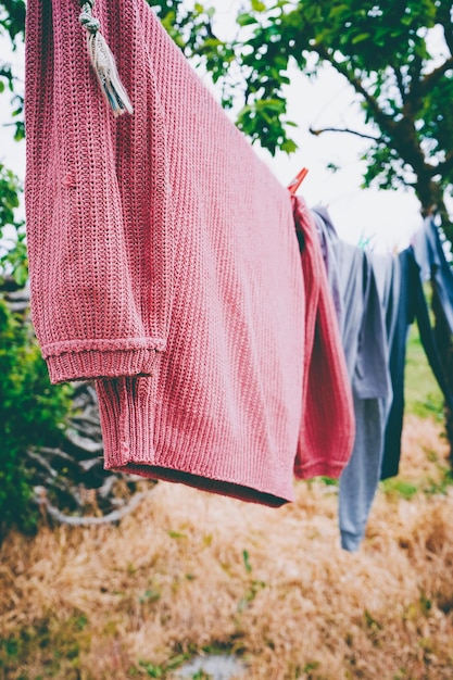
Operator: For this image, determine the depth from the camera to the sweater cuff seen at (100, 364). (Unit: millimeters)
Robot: 729
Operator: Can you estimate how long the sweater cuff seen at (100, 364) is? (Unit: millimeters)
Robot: 113
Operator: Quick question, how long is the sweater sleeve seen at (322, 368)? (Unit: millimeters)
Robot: 457
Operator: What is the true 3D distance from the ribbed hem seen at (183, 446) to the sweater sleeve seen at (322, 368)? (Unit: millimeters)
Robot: 398
